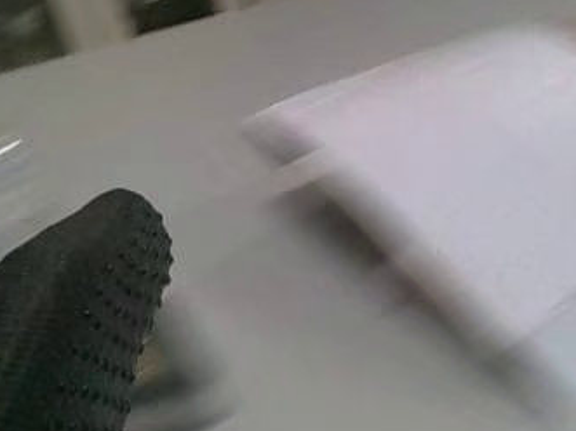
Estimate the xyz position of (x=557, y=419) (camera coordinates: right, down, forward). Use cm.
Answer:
(7.6, 5.8, 20.0)

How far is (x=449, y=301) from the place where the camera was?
257 millimetres

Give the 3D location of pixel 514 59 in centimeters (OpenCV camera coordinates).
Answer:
(9.9, -6.8, 30.2)

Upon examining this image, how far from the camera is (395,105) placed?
0.964 feet

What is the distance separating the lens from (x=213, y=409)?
0.789 ft

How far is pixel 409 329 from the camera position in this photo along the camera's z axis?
24.9cm

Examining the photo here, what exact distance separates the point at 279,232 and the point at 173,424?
0.363ft

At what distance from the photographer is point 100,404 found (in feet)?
0.262

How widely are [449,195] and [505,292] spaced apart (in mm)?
44

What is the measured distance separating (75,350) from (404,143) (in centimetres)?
21.3

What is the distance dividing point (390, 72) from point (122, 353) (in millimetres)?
255

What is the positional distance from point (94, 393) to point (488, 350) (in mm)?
176

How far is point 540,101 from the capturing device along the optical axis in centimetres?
27.5

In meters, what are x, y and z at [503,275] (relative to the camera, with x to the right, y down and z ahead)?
(0.068, 0.019, 0.221)

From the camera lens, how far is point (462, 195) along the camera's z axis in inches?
9.68

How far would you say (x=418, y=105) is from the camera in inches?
11.47

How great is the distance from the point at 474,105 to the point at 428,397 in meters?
0.124

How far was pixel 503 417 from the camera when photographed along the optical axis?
0.676 ft
